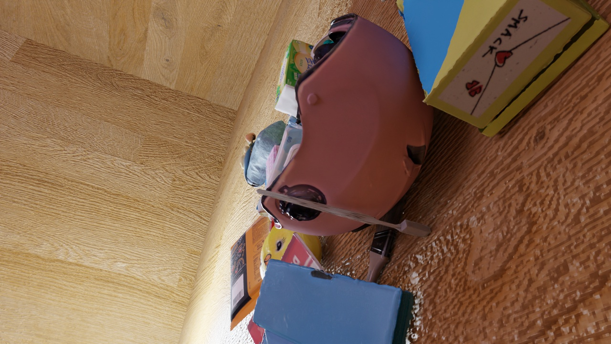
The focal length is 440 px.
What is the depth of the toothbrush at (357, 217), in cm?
40.8
